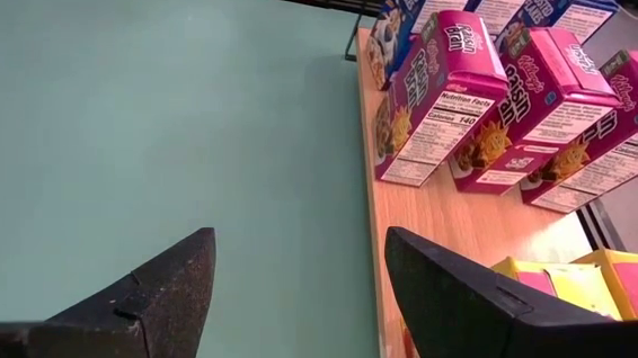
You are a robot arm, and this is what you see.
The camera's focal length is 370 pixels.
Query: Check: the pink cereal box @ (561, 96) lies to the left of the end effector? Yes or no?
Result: no
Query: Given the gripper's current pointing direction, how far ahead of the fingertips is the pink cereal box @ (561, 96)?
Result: 14.3 cm more.
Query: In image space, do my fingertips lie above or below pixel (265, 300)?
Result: The fingertips appear above pixel (265, 300) in the shot.
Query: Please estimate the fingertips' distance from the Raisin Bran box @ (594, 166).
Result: About 28.8 cm.
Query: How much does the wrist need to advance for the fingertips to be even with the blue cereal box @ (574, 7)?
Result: Close to 24.9 cm.
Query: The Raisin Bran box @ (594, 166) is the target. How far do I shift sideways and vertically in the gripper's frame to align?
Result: It's 23.2 cm right and 2.9 cm down.
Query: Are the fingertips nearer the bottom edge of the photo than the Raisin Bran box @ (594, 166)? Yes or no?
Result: Yes.
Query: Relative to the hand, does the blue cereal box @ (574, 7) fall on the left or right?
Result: Right!
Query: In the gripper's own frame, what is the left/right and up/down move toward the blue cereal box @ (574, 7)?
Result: Move 24.5 cm right and 8.8 cm up.
